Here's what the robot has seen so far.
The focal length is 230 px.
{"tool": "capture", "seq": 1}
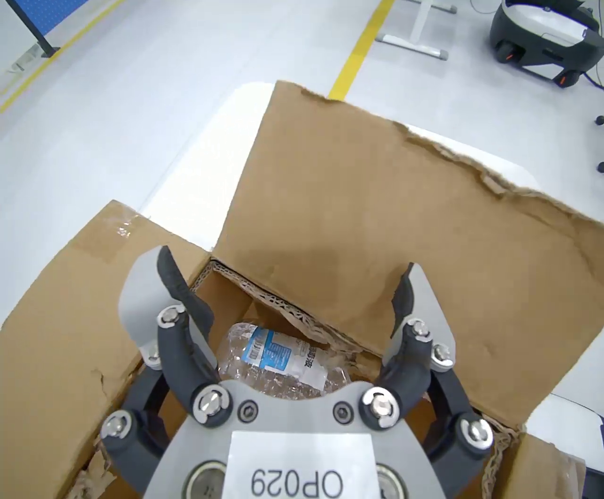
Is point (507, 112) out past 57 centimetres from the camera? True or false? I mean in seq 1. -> true
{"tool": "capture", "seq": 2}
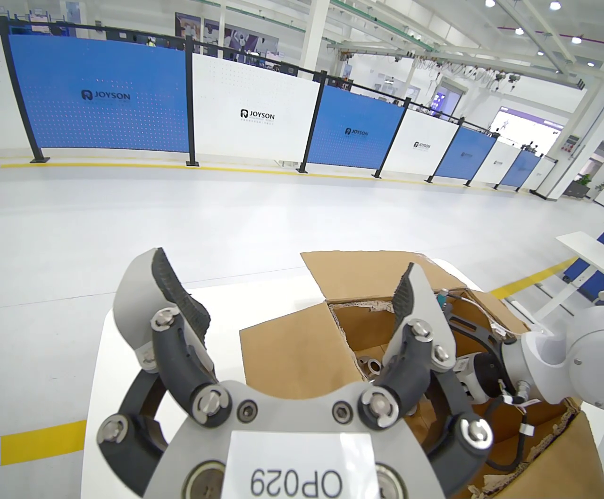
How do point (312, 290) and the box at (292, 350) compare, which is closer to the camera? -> the box at (292, 350)
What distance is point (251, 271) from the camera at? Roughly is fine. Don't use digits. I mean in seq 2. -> one hundred forty-three centimetres
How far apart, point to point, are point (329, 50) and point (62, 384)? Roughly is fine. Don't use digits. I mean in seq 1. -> two hundred four centimetres
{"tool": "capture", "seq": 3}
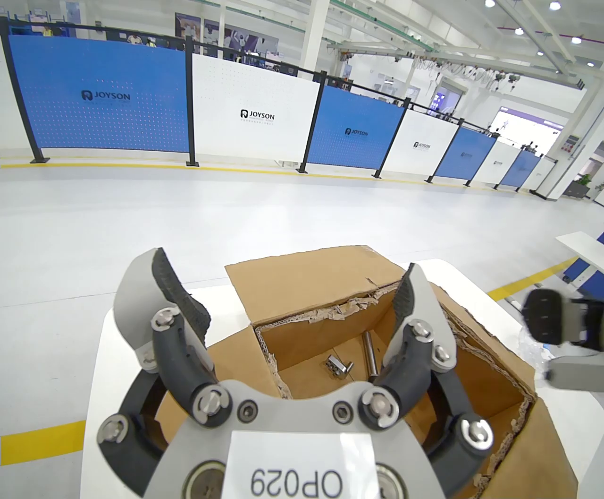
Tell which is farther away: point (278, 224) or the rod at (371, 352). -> point (278, 224)
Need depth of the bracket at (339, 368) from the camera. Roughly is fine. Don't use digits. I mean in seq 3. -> thirty-eight centimetres
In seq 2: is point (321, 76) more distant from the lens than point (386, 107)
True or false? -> false
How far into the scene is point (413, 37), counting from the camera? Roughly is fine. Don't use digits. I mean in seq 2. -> five hundred seven centimetres
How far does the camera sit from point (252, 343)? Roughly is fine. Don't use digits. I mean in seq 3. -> twenty centimetres
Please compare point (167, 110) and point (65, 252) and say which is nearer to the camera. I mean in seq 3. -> point (65, 252)
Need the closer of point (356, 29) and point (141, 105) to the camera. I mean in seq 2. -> point (141, 105)
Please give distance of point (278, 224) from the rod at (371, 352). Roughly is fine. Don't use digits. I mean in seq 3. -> one hundred sixty-two centimetres
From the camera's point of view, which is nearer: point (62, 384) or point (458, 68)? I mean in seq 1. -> point (62, 384)
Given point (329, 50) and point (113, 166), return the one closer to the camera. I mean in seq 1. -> point (113, 166)
